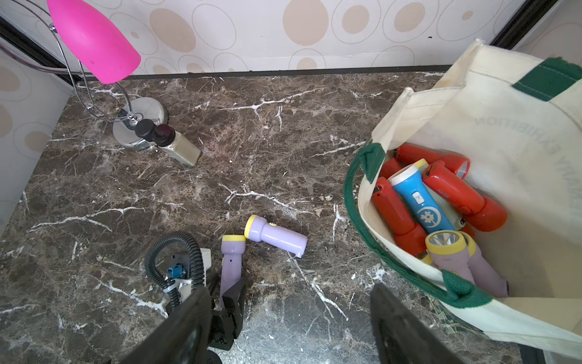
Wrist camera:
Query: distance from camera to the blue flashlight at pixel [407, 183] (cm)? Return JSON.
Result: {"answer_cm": 32.0}
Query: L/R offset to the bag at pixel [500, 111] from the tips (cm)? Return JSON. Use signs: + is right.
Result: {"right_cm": 28.3}
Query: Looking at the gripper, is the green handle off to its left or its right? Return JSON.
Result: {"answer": "right"}
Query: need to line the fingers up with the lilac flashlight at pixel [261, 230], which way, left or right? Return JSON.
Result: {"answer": "left"}
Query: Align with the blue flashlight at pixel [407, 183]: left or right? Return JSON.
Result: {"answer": "right"}
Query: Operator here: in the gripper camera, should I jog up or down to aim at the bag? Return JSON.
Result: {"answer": "up"}
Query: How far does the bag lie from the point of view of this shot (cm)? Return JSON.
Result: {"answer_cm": 27.5}
